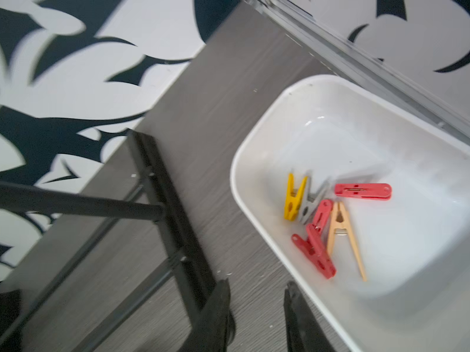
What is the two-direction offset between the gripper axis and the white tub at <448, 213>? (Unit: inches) You'd move 7.0 inches to the right and 1.0 inches down.
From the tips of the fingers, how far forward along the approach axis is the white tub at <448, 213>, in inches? About 3.7 inches along the axis.
